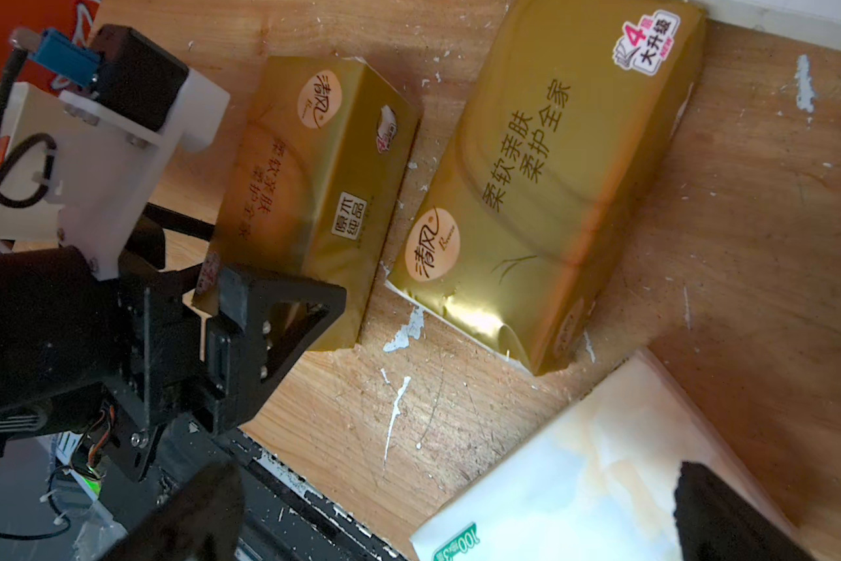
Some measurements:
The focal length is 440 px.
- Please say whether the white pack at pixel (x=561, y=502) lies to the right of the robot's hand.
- yep
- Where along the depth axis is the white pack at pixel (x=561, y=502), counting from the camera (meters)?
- 0.174 metres
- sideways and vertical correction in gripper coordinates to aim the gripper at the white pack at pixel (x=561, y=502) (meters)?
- right by 0.038 metres and down by 0.077 metres
